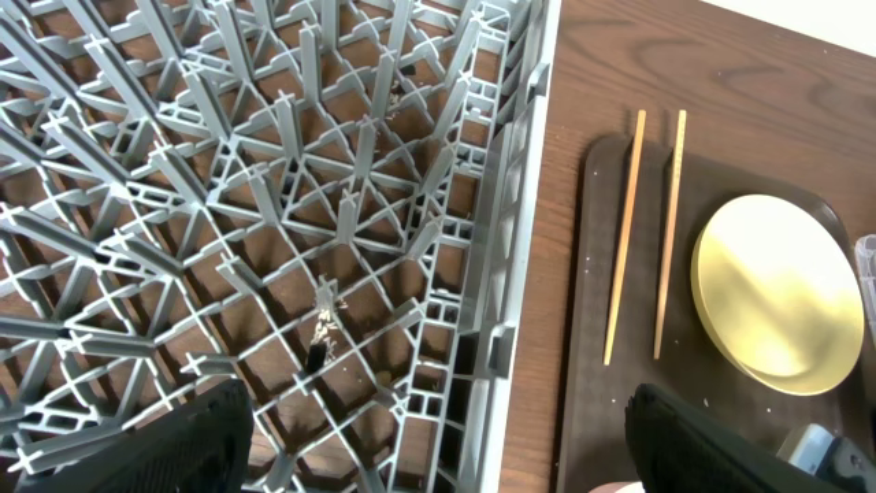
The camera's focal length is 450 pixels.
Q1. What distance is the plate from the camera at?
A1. roughly 42.9 cm

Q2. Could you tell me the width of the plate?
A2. roughly 18.1 cm

